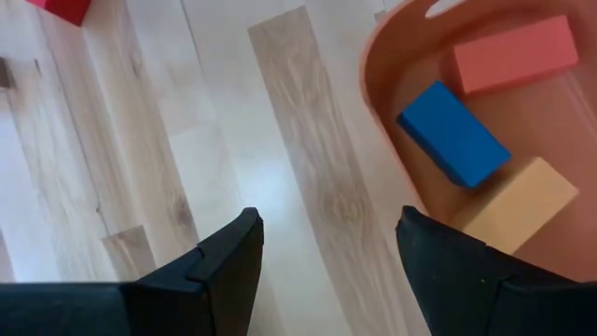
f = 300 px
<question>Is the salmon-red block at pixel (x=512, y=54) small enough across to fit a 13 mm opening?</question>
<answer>no</answer>
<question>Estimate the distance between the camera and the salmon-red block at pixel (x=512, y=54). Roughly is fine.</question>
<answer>approx. 170 mm</answer>
